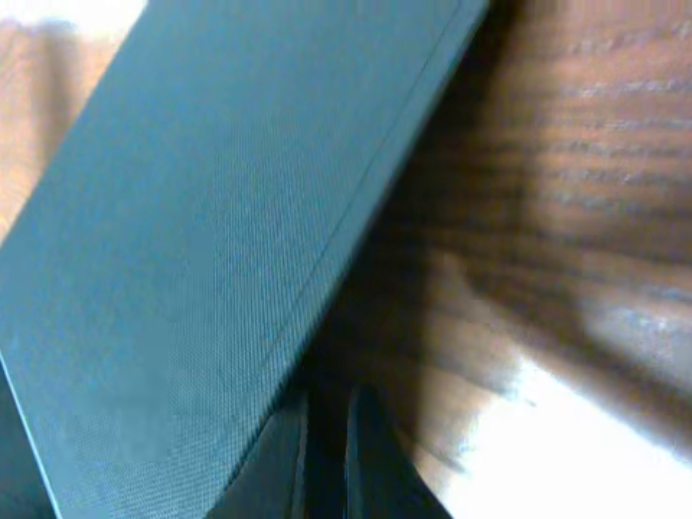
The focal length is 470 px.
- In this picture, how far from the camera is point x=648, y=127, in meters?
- ~0.092 m
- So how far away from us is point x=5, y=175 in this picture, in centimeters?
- ~59.4 cm
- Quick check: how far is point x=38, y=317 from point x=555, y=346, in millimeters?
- ~166 mm
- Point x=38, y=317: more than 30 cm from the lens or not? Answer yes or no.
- no
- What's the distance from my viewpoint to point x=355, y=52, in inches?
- ~4.7 in
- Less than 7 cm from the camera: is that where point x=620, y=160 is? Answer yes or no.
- no
